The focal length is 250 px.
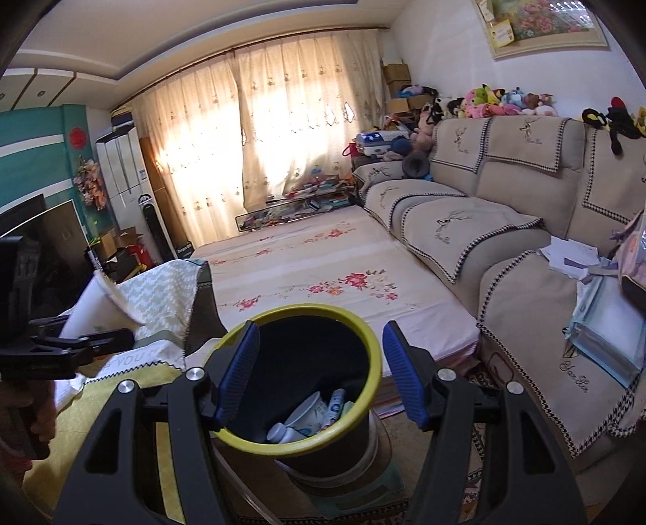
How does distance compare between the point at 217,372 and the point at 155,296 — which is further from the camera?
the point at 155,296

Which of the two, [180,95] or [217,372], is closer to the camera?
[217,372]

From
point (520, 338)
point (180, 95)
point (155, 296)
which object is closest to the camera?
point (155, 296)

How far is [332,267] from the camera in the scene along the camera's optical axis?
1.461 meters

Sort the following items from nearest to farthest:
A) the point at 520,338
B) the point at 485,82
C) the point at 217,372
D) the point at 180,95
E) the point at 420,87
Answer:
the point at 217,372 → the point at 520,338 → the point at 485,82 → the point at 420,87 → the point at 180,95

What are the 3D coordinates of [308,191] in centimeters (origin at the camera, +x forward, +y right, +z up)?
(256.8, -12.7, 78.3)

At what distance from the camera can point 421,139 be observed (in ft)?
6.233

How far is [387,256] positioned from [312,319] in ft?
3.752

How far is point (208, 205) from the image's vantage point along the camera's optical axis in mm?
2682

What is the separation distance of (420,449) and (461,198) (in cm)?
123.8

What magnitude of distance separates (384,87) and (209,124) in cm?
205.2

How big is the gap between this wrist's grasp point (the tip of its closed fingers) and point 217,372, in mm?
64

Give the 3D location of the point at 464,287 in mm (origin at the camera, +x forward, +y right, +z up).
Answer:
(829, 546, -87)

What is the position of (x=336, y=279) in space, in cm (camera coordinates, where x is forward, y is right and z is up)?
(132.9, 8.3, -8.0)

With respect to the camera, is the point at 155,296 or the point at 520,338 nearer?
the point at 155,296

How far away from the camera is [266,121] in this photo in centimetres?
239.1

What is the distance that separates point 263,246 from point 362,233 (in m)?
0.829

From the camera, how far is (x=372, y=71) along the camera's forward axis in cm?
215.7

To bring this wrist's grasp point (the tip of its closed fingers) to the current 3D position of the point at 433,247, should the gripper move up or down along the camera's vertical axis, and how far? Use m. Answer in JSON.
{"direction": "up", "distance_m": 0.112}

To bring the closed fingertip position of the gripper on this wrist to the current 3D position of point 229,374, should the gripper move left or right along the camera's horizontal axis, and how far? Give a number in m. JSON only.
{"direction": "left", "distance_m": 0.034}

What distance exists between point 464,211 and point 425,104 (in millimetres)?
1526

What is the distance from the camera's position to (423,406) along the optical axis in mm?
63

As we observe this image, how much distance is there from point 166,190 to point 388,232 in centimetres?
256.7

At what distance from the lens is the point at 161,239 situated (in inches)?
86.61

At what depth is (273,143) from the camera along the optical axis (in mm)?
2525

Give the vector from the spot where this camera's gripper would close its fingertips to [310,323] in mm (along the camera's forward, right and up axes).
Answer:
(237, -17, -51)

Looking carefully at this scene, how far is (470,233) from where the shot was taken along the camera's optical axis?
0.839 metres
